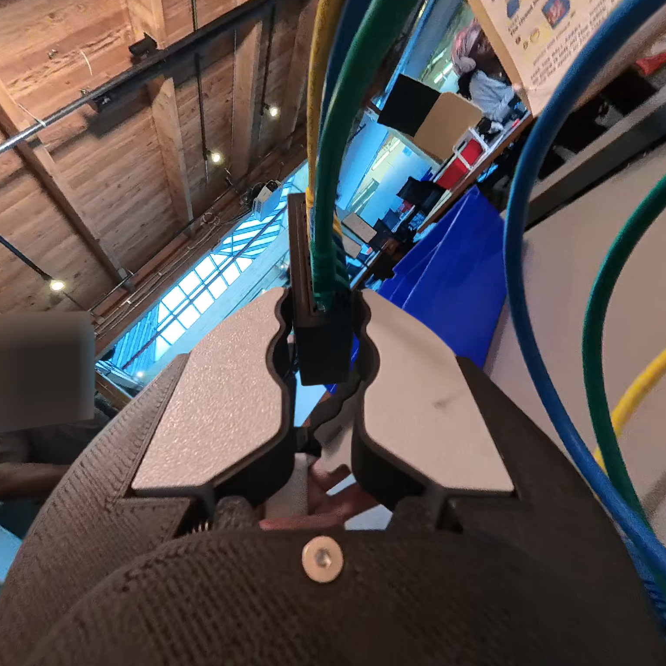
Query: Compute the depth of pixel column 631, row 246 in camera coordinates.
A) 10.4 cm
B) 15.7 cm
Result: A)
Query: the camera and pixel column 220, row 121 more than 700 cm apart?
A) No
B) Yes
Result: A)
Query: Looking at this photo, what's the depth of pixel column 326, row 453?
A) 14.4 cm
B) 8.9 cm
C) 23.2 cm
D) 5.6 cm
Result: C)
Query: From the camera, how far is pixel column 289, row 608?
A) 4.7 cm
B) 7.3 cm
Result: A)
Query: Judge whether pixel column 524, row 500 lies more than 3 cm away from the camera.
A) Yes
B) No
Result: A)
Query: Along the viewing direction, how far away is pixel column 577, row 264?
A) 49.7 cm
B) 33.2 cm
C) 14.9 cm
D) 22.2 cm
Result: B)
Query: Tell me how far into the scene pixel column 72, row 132 sits, measured from the camera.
A) 637.2 cm
B) 284.5 cm
C) 425.8 cm
Result: B)
